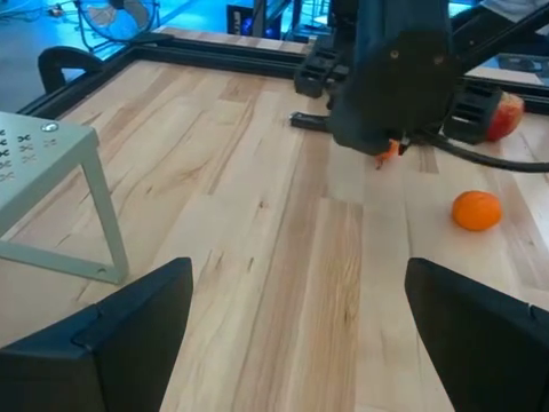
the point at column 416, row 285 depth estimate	10.0 centimeters
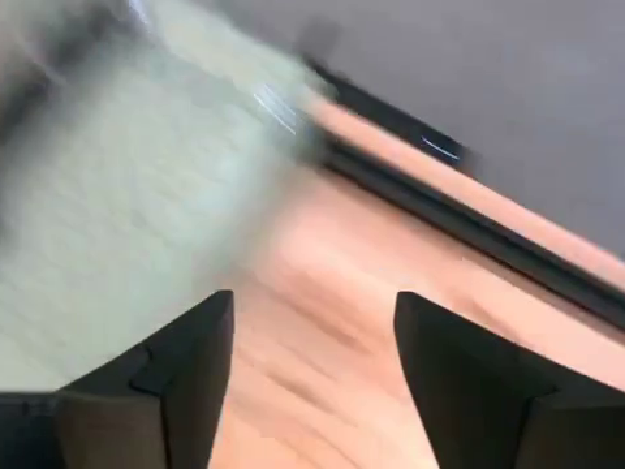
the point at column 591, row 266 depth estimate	29.1 centimeters
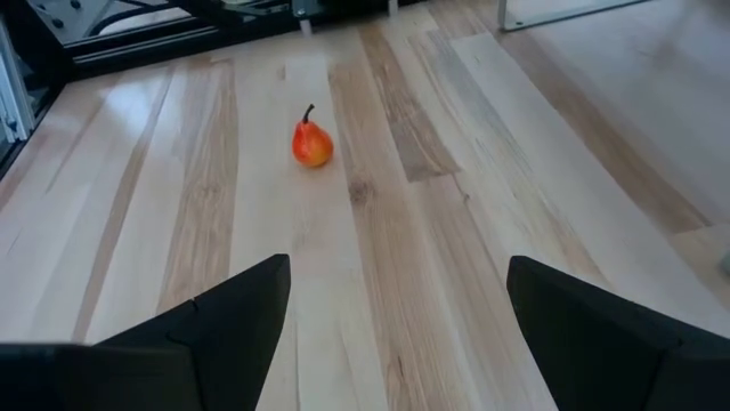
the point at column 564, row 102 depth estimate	29.6 centimeters
